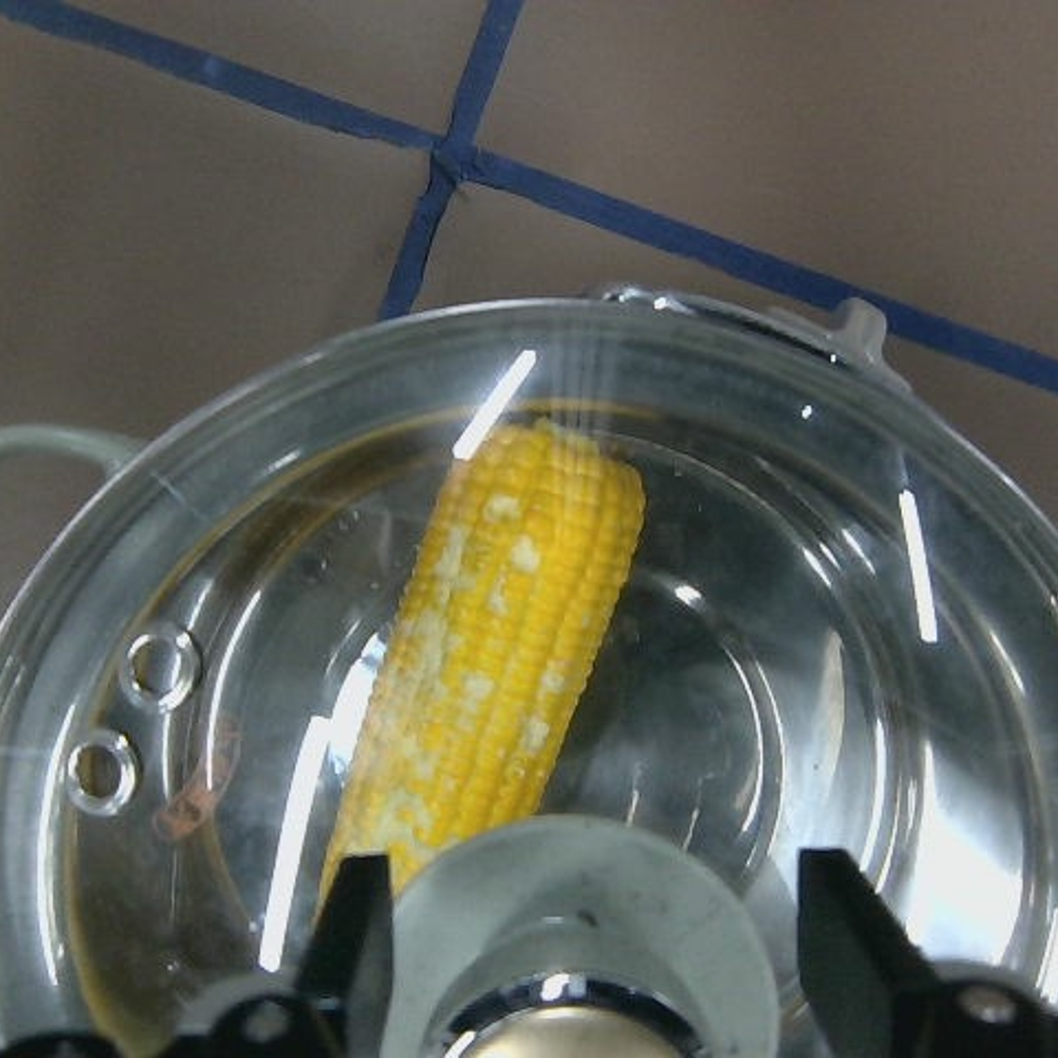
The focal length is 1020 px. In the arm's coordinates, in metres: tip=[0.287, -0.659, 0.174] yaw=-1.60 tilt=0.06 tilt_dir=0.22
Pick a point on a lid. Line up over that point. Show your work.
Lid: pixel (856, 655)
Going straight down, the gripper lands at: (593, 904)
Error right in the image ≈ 0.074 m
Error up in the image ≈ 0.021 m
Image right, in the arm's axes = (cos(yaw), sin(yaw)) = (cos(-1.60), sin(-1.60)) = (-0.029, -1.000)
Image up, in the arm's axes = (-sin(yaw), cos(yaw)) = (1.000, -0.029)
Move = error right × image right + error up × image up = 0.074 × (-0.029, -1.000) + 0.021 × (1.000, -0.029) = (0.019, -0.075) m
New position = tip + move = (0.287, -0.659) + (0.019, -0.075) = (0.306, -0.734) m
Length of the move = √(0.019² + (-0.075)²) = 0.077 m
Lined up before moving (within 0.02 m)? 0.077 ≥ 0.02, so no
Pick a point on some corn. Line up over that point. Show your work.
Corn: pixel (534, 530)
Going straight down, the gripper lands at: (593, 904)
Error right in the image ≈ -0.009 m
Error up in the image ≈ 0.057 m
Image right, in the arm's axes = (cos(yaw), sin(yaw)) = (cos(-1.60), sin(-1.60)) = (-0.029, -1.000)
Image up, in the arm's axes = (-sin(yaw), cos(yaw)) = (1.000, -0.029)
Move = error right × image right + error up × image up = -0.009 × (-0.029, -1.000) + 0.057 × (1.000, -0.029) = (0.057, 0.007) m
New position = tip + move = (0.287, -0.659) + (0.057, 0.007) = (0.344, -0.652) m
Length of the move = √(0.057² + 0.007²) = 0.057 m
Lined up before moving (within 0.02 m)? 0.057 ≥ 0.02, so no
